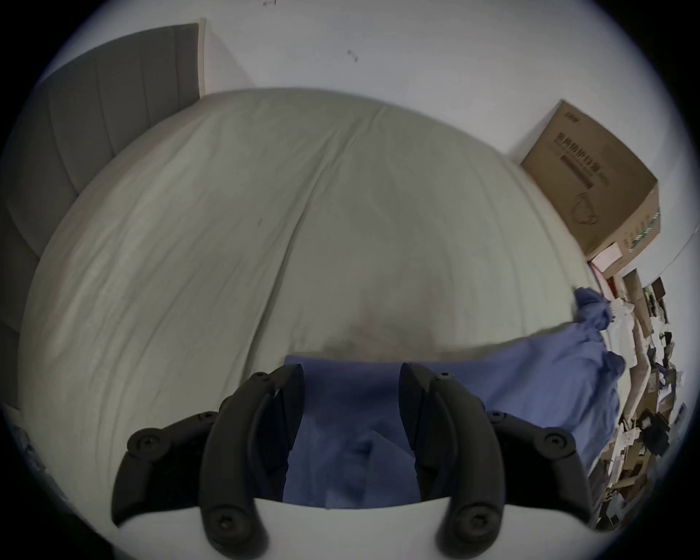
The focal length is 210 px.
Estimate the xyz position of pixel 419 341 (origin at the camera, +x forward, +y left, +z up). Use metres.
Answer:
(0.145, -0.051, -0.045)

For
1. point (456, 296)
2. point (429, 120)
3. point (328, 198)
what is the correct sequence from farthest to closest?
point (429, 120), point (328, 198), point (456, 296)

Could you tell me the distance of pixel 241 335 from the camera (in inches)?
4.75

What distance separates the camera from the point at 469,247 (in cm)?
21.4

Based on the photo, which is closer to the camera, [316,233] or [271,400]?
[271,400]

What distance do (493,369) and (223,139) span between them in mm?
456

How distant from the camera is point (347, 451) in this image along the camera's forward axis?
98 millimetres

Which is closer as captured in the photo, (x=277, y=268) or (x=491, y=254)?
(x=277, y=268)

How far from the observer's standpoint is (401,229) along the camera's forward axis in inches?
7.92

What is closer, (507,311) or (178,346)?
(178,346)

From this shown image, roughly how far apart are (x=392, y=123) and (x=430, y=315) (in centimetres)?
48.2

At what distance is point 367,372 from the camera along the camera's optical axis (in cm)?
12.3

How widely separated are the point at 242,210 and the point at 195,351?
0.131 m

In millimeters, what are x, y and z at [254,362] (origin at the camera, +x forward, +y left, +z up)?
(115, 60, -51)

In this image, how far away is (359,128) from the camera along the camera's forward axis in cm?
33.7

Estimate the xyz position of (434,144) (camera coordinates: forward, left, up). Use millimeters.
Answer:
(386, -193, 314)

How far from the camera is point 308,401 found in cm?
11.0

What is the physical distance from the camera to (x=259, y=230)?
16.5cm

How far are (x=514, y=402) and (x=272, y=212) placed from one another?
0.927 ft

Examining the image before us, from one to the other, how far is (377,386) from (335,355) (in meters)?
0.034

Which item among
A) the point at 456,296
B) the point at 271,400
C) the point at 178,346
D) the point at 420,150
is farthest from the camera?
the point at 420,150

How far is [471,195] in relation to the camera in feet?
0.950

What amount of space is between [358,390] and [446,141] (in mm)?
602
